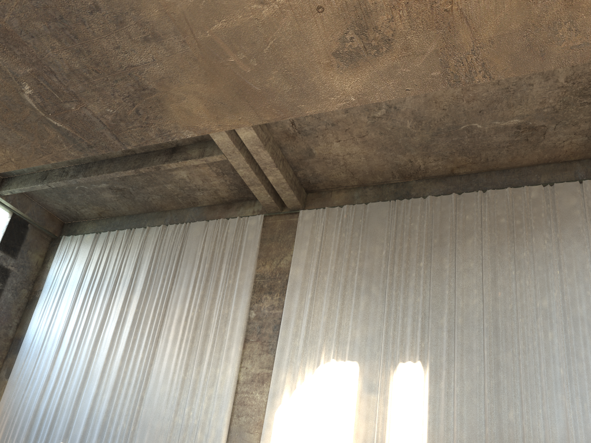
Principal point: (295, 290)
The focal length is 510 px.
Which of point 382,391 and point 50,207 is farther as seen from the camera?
point 50,207

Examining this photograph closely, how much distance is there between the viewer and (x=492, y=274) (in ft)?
36.1

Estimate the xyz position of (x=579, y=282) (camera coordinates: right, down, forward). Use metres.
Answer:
(5.73, -0.16, 10.23)

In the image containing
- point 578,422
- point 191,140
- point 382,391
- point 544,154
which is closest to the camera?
point 578,422

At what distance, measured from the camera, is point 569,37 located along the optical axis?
2997mm

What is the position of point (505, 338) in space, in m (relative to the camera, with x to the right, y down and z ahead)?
(4.26, 0.98, 10.31)

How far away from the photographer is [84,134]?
4.45 meters

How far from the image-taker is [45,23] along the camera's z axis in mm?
3428

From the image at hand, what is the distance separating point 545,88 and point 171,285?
10232 mm

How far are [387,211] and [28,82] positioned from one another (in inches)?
386

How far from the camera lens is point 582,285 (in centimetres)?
1018

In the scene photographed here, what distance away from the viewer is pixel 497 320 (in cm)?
1051

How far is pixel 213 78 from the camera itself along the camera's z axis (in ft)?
12.0

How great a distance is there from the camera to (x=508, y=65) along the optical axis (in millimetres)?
3225

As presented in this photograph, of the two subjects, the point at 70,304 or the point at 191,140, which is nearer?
the point at 191,140

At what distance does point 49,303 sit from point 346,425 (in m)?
10.5

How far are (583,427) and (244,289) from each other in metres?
8.13

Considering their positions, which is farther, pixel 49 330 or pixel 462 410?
pixel 49 330

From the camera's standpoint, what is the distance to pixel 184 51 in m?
3.48

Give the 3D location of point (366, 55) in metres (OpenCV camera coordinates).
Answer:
(0.46, -1.53, 3.30)

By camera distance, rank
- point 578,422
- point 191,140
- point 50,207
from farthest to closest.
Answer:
point 50,207
point 191,140
point 578,422

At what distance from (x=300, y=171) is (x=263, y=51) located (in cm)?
1008

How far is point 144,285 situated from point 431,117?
9.02 m
